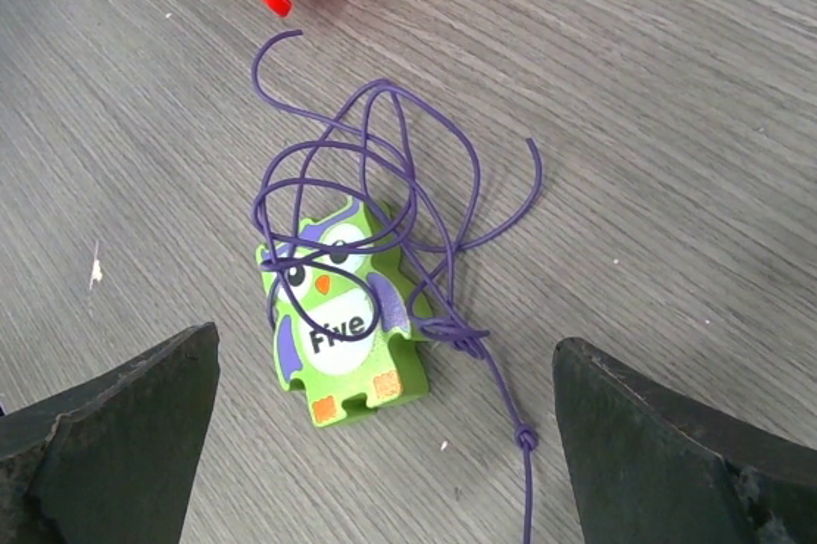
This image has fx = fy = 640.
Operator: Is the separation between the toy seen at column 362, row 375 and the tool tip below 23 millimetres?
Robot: Nope
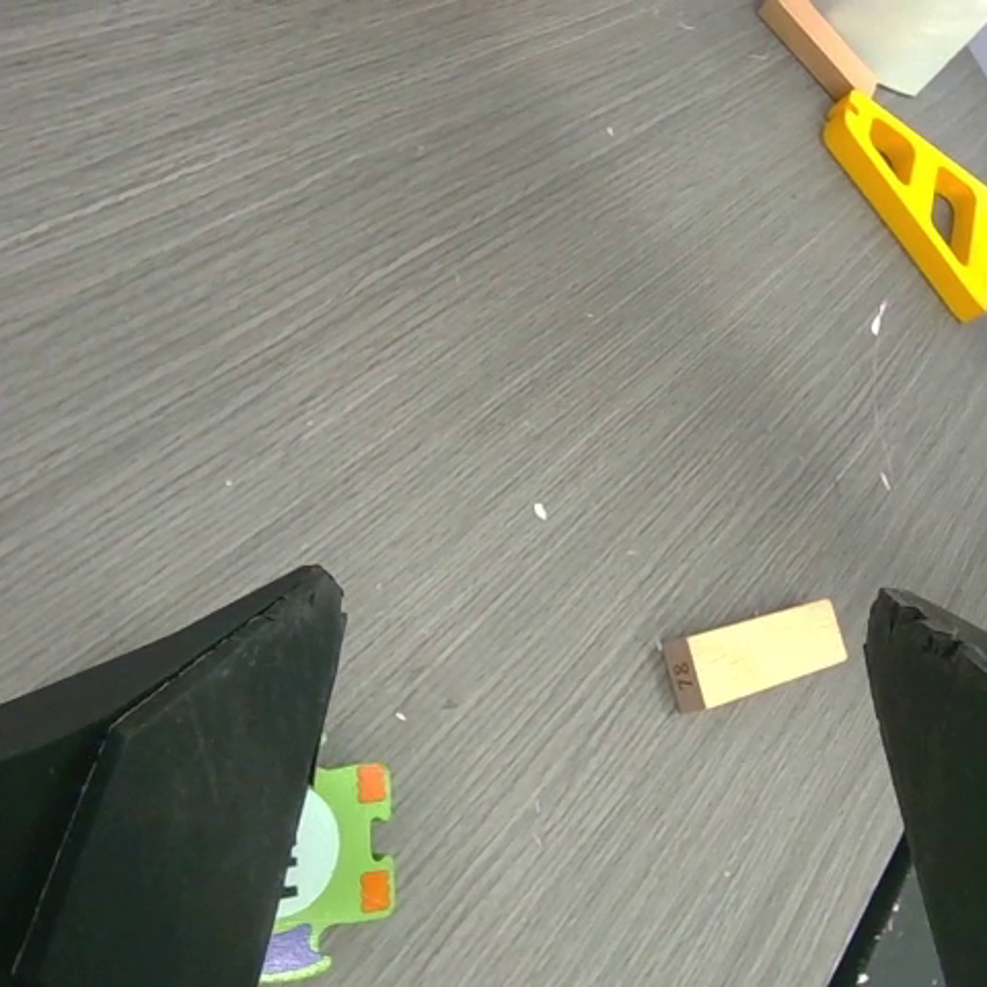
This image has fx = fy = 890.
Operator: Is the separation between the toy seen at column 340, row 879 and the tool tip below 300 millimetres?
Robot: Yep
